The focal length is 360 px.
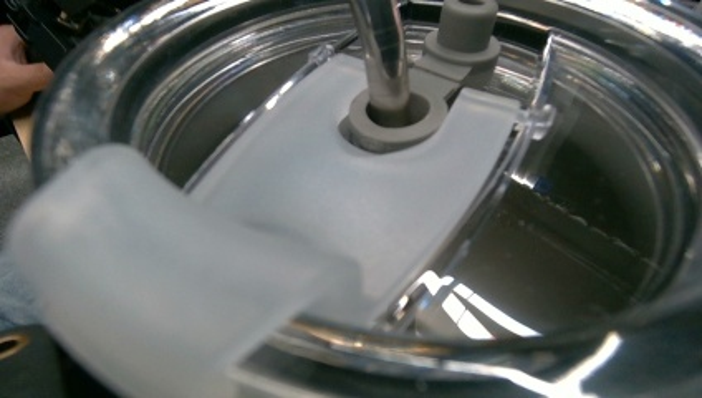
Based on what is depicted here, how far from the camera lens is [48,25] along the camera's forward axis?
0.318 meters

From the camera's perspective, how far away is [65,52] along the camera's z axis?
1.059ft

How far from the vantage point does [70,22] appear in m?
0.328

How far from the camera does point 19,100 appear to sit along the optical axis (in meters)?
0.346

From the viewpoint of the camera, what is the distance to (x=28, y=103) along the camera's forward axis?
0.356 metres

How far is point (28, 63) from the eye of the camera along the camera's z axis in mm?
340
